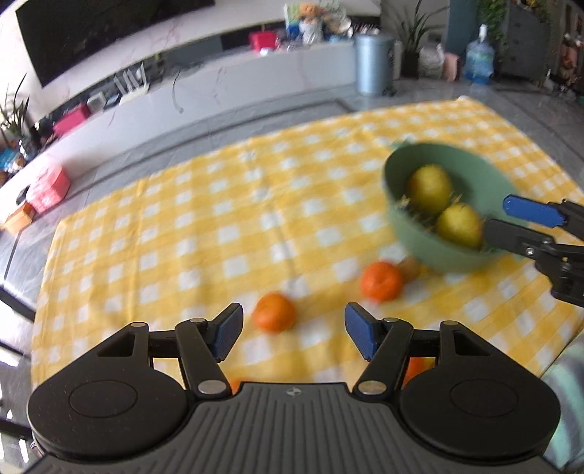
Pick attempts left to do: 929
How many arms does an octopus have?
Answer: Eight arms
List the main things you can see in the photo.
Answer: Bowl, round orange fruit, checked tablecloth, black gripper, plants, water bottle
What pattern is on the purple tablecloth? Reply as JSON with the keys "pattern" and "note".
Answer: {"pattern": "checked", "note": "The tablecloth is yellow and white, not purple."}
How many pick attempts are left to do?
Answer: 929 pick attempts
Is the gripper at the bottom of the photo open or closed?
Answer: The gripper is open, with a gap between its two black fingers.
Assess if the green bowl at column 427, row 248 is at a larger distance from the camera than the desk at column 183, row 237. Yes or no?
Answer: no
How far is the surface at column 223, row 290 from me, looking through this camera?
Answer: 0.319 meters
